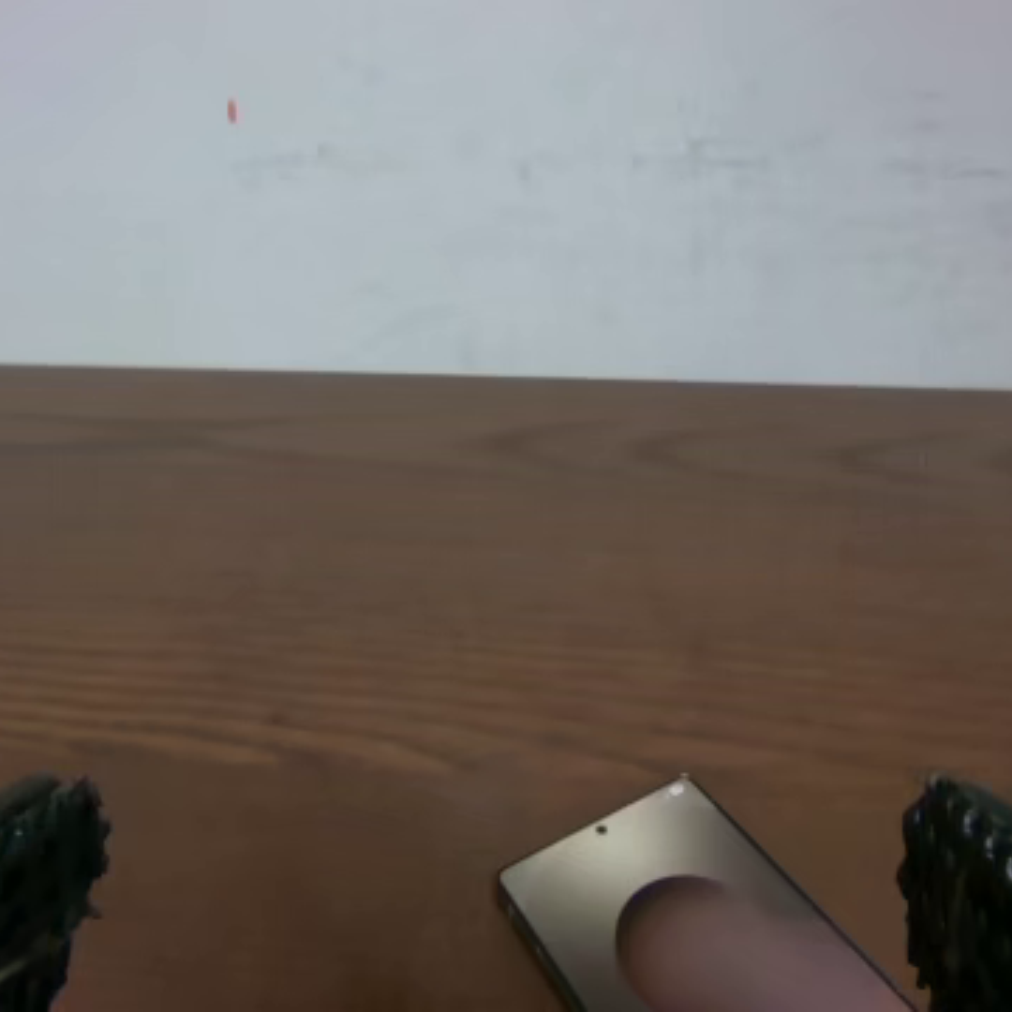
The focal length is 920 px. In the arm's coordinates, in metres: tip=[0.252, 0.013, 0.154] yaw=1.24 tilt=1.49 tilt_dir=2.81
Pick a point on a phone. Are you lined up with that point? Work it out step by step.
Phone: at (706, 915)
Spot straight below the gripper: below the picture
Offset right in the picture ≈ 0.061 m
Offset up in the picture ≈ 0.100 m
Picture right, in the arm's axes = (cos(yaw), sin(yaw)) = (cos(1.24), sin(1.24)) = (0.325, 0.946)
Picture up, in the arm's axes = (-sin(yaw), cos(yaw)) = (-0.946, 0.325)
Move = offset right × picture right + offset up × picture up = 0.061 × (0.325, 0.946) + 0.100 × (-0.946, 0.325) = (-0.075, 0.090) m
Target = tip + move = (0.252, 0.013) + (-0.075, 0.090) = (0.177, 0.103) m
Distance to move = √((-0.075)² + 0.090²) = 0.117 m
Lined up (within 0.02 m)? 0.117 ≥ 0.02, so no
